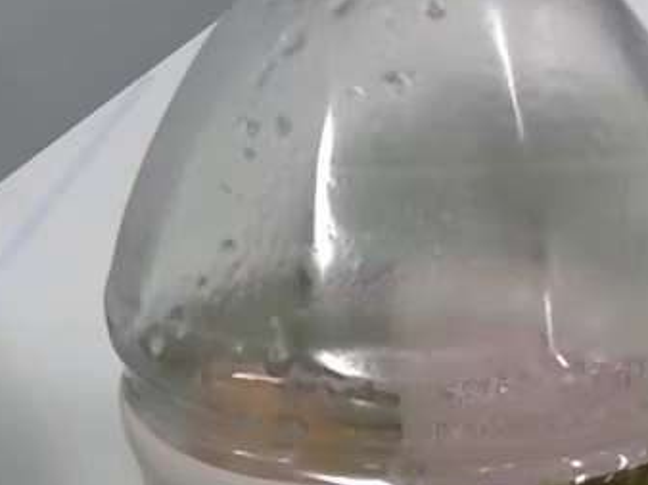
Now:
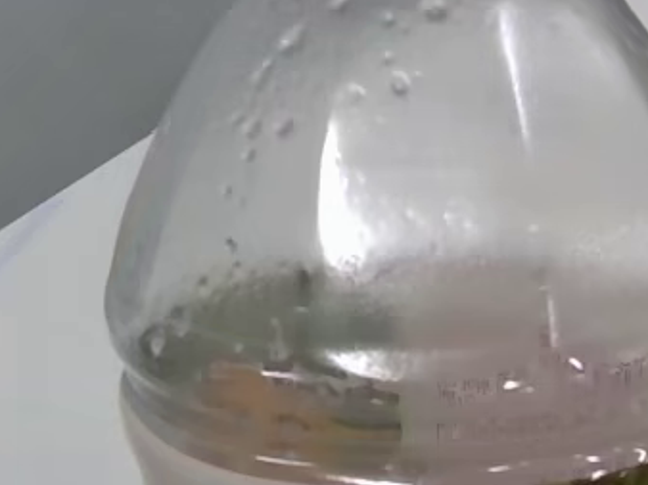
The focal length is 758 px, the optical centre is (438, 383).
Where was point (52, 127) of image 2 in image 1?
[147, 12]
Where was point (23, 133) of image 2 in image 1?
[124, 17]
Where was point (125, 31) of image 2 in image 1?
out of view
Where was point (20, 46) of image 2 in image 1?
out of view
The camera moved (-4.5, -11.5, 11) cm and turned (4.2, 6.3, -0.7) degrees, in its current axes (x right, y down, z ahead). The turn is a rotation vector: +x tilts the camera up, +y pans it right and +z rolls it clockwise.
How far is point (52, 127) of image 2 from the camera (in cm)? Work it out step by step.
Match in image 1: (147, 12)
Lens distortion: too large to triangulate
Depth ≈ 72.1 cm
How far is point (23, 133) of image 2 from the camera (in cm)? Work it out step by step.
Match in image 1: (124, 17)
Lens distortion: too large to triangulate
Depth ≈ 70.7 cm
